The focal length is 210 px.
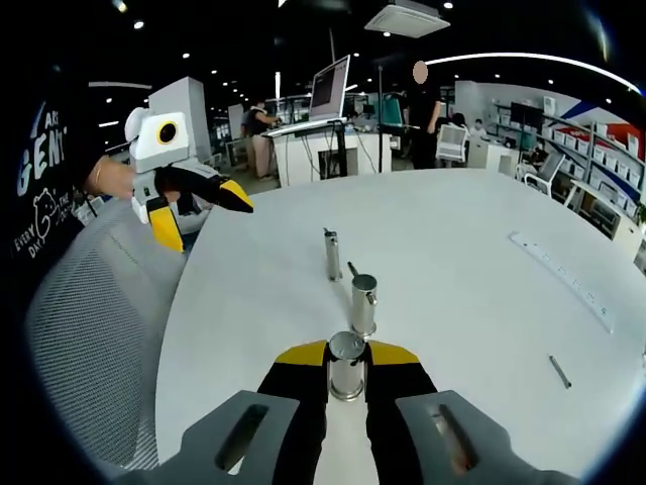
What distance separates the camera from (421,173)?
2.139 ft

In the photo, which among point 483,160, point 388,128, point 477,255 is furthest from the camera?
point 483,160

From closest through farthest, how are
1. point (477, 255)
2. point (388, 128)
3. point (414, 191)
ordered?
point (477, 255)
point (414, 191)
point (388, 128)

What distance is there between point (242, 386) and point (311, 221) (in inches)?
11.83

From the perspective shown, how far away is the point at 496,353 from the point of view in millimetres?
148

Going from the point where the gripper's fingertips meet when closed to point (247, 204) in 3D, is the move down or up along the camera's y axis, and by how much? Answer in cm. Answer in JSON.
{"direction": "up", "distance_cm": 10.4}

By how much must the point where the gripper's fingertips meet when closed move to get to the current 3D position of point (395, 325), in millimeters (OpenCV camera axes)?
(54, 16, 72)

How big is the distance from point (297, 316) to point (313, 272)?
2.90 inches

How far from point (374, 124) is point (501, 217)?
219.6 cm

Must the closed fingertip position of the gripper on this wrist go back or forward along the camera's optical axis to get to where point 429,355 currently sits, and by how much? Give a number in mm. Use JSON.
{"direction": "forward", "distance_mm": 39}

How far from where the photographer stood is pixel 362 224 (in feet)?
1.219

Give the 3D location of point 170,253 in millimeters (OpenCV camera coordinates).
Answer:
(-289, 11, 288)

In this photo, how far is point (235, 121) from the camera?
404.5cm

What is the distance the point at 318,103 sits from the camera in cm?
75.0

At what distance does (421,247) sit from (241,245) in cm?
29.2

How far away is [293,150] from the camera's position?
5.875 feet

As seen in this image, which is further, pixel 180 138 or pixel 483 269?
pixel 483 269

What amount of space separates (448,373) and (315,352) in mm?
134

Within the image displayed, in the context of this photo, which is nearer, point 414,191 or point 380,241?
point 380,241

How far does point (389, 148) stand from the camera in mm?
2002

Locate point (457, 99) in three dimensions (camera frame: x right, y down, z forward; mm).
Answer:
(3245, -3966, 4047)

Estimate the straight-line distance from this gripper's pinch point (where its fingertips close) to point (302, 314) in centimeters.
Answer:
10.1

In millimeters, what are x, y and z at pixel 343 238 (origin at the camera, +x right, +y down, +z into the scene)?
(10, -13, 336)

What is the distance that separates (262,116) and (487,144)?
350.1cm

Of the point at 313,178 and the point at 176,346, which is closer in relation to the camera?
the point at 176,346

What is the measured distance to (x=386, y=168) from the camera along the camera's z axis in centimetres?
212.8

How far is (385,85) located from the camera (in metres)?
1.532
